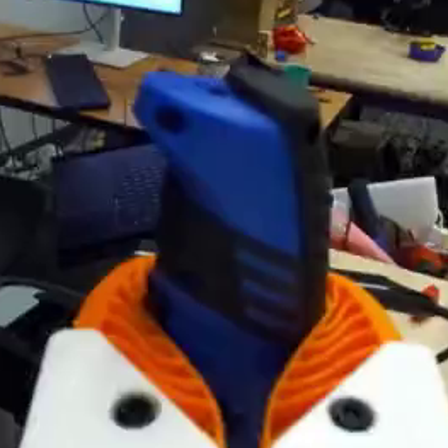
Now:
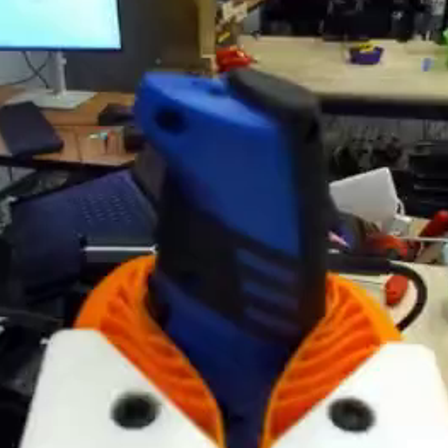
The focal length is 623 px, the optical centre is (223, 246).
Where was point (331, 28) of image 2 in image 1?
[394, 18]
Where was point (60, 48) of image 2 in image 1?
[119, 5]
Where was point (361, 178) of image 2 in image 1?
[404, 183]
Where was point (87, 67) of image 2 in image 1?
[144, 27]
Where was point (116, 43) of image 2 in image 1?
[176, 7]
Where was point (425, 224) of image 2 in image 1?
out of view
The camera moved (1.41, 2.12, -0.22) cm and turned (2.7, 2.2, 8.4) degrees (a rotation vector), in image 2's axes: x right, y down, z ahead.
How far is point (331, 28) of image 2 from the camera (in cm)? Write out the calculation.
Match in image 1: (394, 18)
Lens distortion: small
Corrected for the turn = (394, 18) rotated by (-2.7, -2.2, -8.4) degrees = (334, 32)
Parallax in y = 32 − 28 = 4 px, too small to triangulate
Estimated depth ≈ 272.8 cm
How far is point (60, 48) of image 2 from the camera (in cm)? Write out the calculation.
Match in image 1: (119, 5)
Lens distortion: small
Corrected for the turn = (119, 5) rotated by (-2.7, -2.2, -8.4) degrees = (64, 56)
Parallax in y = 56 − 48 = 8 px, too small to triangulate
Estimated depth ≈ 191.2 cm
